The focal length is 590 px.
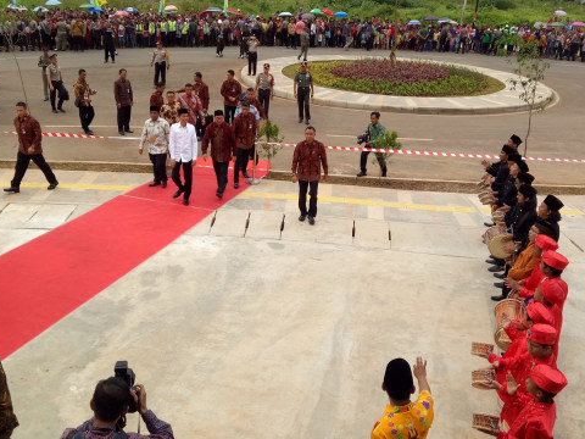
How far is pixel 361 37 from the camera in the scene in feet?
107

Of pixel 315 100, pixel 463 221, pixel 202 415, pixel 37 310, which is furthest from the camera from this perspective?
pixel 315 100

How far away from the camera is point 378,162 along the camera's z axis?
516 inches

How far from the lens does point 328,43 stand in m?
33.6

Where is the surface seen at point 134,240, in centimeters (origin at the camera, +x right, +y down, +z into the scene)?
(-251, 34, 922)

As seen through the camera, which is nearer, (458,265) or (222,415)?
(222,415)

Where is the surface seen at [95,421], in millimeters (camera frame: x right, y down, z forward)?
(-1175, 1204, 3461)

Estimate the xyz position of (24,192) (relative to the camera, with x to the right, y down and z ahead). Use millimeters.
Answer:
(-5086, -521, 10978)

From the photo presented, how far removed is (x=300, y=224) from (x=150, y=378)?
4547mm

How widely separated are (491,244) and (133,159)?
840 centimetres

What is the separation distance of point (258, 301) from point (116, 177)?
5523mm

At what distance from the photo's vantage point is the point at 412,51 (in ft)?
109

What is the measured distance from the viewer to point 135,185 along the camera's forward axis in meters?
11.4

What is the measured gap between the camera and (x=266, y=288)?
8.04 metres

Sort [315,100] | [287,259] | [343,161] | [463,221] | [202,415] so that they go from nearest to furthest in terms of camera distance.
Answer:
[202,415], [287,259], [463,221], [343,161], [315,100]

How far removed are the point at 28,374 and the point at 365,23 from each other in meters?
30.5

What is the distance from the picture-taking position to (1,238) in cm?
918

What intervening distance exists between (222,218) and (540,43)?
2766 cm

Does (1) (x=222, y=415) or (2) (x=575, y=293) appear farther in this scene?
(2) (x=575, y=293)

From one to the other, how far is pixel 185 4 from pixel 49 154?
113ft

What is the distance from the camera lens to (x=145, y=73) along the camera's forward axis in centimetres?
2343

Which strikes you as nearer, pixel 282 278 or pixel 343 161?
pixel 282 278

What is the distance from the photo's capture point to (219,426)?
5.54 meters
